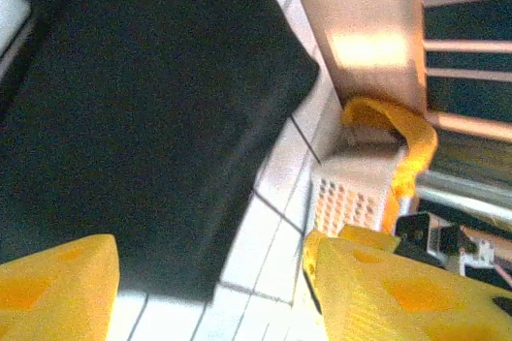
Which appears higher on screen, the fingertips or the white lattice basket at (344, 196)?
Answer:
The white lattice basket at (344, 196)
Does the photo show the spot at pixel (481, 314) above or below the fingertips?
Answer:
Below
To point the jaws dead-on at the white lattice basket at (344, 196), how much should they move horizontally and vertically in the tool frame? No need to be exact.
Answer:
Right by 17 cm / down by 24 cm
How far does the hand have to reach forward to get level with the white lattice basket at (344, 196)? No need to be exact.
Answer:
33 cm
